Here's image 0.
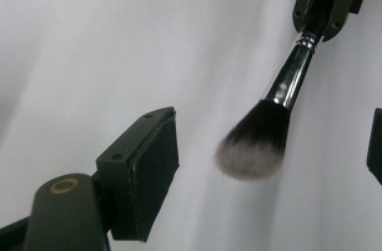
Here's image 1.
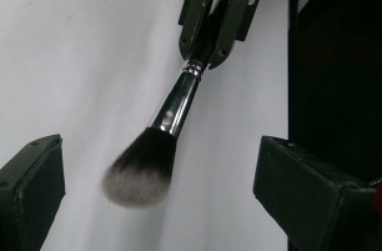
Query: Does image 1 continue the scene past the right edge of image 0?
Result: yes
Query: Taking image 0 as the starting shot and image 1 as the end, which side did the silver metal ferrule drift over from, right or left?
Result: right
